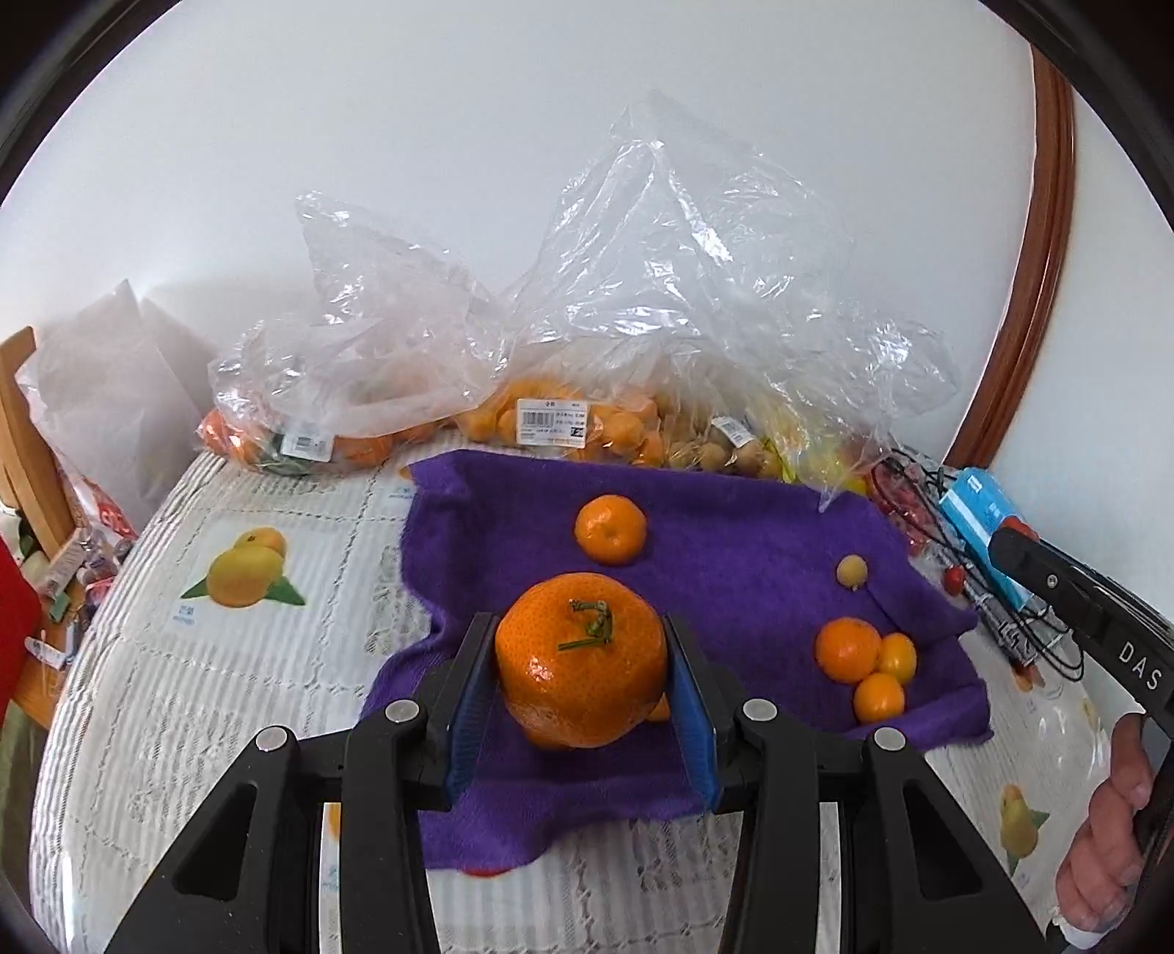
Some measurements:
To carry something from the small yellowish fruit located at column 852, row 571 over to the lone mandarin located at column 611, row 529, which direction in the camera image does the arm travel, right or left?
1) left
2) right
1
If I put my fingers on the left side of the lone mandarin located at column 611, row 529, from the camera's view, are they between the lone mandarin located at column 611, row 529 and the small yellowish fruit located at column 852, row 571?
1) yes
2) no
2
